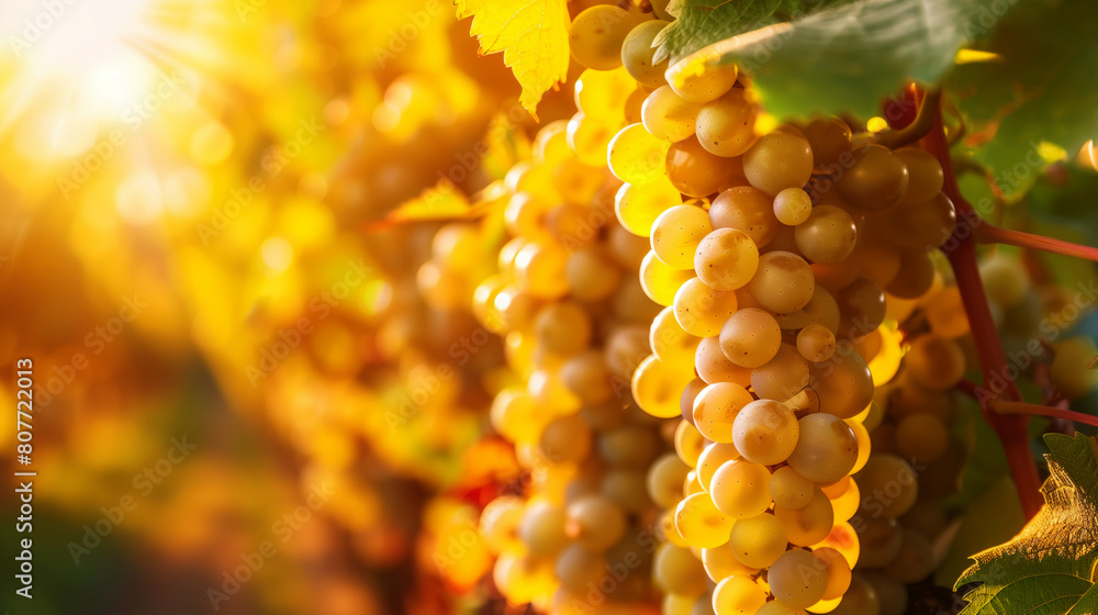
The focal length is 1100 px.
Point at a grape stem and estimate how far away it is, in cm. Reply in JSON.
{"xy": [982, 321], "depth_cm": 27.2}
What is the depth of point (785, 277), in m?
0.229
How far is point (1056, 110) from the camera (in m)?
0.260
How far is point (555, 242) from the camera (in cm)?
32.5
